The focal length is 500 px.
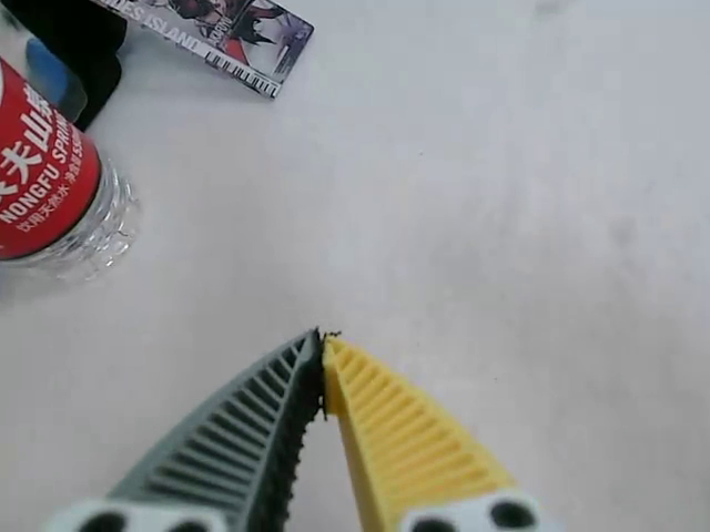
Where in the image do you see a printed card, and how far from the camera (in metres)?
(227, 33), 0.300 metres

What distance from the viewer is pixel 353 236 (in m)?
0.24

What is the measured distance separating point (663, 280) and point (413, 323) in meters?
0.10

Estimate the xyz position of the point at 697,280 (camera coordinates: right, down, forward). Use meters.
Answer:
(0.131, 0.007, 0.192)

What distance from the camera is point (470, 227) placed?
22.6cm

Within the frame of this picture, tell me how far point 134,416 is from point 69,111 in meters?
0.20

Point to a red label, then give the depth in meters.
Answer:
(46, 178), 0.221 meters

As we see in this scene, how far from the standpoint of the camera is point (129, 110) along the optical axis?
31.8 centimetres

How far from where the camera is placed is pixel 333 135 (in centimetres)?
26.9

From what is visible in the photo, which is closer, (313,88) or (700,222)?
(700,222)

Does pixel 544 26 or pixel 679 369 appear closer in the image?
pixel 679 369

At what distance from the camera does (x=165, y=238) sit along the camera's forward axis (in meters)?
0.27

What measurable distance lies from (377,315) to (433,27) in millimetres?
169

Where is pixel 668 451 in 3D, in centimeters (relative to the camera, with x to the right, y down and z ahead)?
(10.9, 6.5, 17.5)

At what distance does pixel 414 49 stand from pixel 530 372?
0.18m

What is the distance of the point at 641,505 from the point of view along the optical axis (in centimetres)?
17.0

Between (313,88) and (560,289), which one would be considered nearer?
(560,289)

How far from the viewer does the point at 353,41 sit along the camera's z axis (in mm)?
293

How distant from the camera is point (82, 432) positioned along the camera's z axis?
23.4 centimetres
